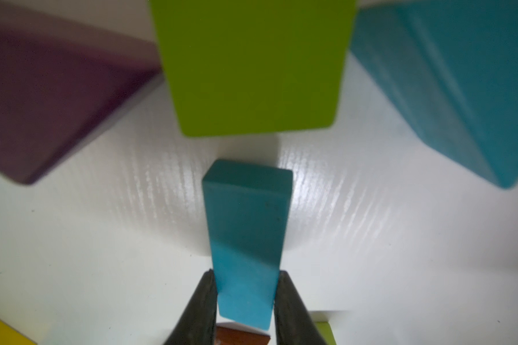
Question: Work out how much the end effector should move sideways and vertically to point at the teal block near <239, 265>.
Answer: 0.003 metres to the left; 0.020 metres up

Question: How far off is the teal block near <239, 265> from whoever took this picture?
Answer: approx. 0.080 metres

